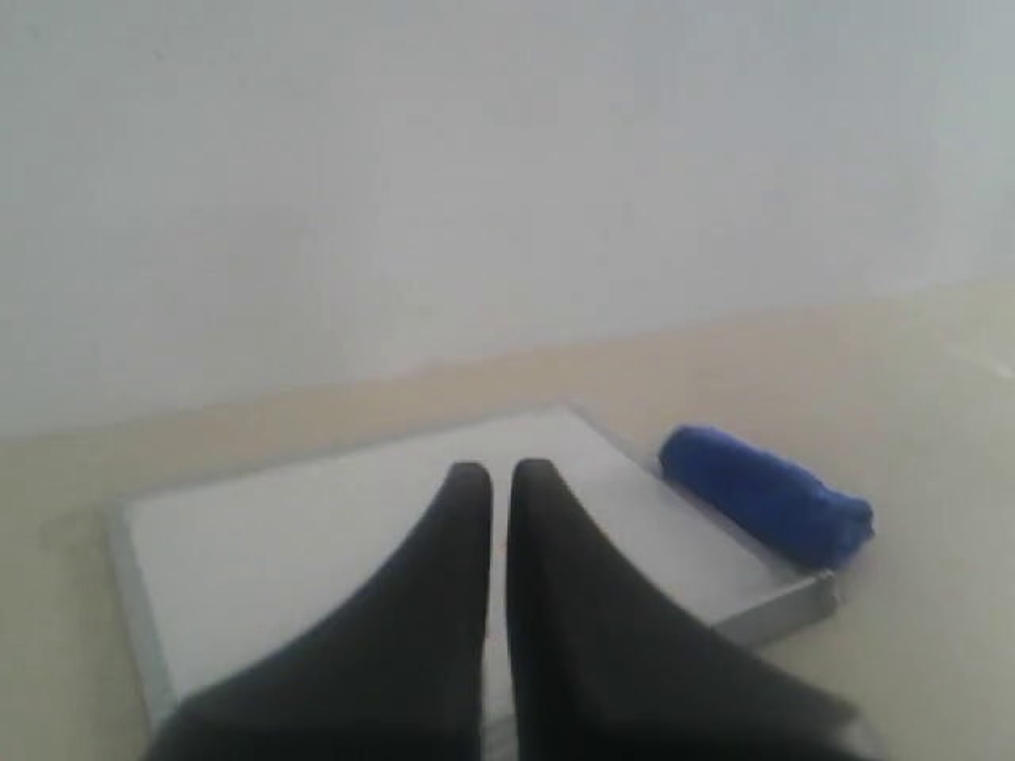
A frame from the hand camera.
**From this photo, how wide is the blue cloth at (766, 493) in inches? Answer in a sentence.**
It measures about 2.4 inches.

**What is the length of the blue cloth at (766, 493) at its widest or tallest, whichever is longer in inches? Tell me briefly.**
Estimated 6.5 inches.

**So how far away from us is the whiteboard at (317, 539) in this picture in inches? Tell me briefly.**
21.4 inches.

**What's the distance to the blue cloth at (766, 493) from the camera position in inches? Tell me briefly.**
Around 22.6 inches.

